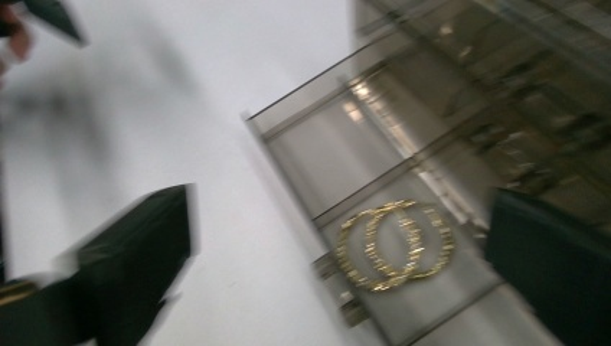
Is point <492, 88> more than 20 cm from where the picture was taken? No
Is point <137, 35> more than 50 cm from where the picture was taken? No
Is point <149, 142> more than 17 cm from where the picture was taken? Yes
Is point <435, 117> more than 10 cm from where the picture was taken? Yes
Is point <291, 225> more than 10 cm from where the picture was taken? Yes
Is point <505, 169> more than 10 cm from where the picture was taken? Yes
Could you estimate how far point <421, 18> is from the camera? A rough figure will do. 14 cm
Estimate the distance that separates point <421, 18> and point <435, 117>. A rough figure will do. 8 cm
